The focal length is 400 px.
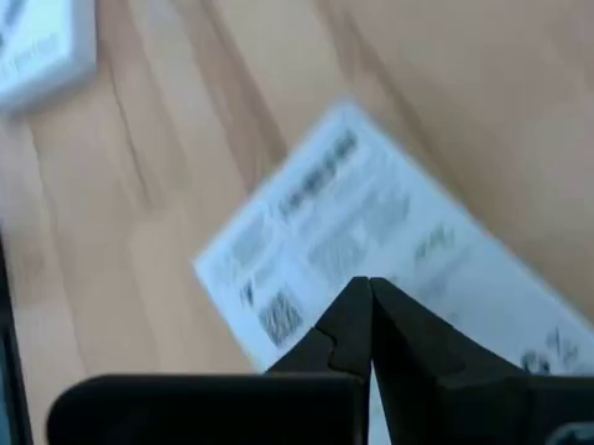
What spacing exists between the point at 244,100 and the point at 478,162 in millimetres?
100

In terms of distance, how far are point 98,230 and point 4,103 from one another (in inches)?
4.55

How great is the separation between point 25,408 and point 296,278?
0.17 m

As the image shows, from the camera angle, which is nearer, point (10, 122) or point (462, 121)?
point (462, 121)

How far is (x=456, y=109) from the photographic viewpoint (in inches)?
5.08

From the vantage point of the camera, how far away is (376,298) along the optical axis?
0.09 meters

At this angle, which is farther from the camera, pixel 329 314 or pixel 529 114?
pixel 529 114

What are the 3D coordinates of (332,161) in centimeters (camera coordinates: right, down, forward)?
(1.3, -2.2, 14.5)

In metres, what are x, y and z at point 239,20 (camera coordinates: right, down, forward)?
(-0.025, -0.091, 0.182)

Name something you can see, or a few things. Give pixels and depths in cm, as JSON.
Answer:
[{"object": "white card", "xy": [352, 235], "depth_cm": 13.6}]

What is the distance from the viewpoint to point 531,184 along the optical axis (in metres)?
0.12

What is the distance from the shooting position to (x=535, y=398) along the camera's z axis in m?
0.03

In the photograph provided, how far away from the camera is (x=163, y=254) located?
18.1 cm

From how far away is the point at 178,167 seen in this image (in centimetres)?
18.5

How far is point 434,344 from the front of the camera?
0.215ft

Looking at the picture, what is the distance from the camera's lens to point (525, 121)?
118 millimetres

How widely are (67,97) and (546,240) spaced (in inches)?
9.83
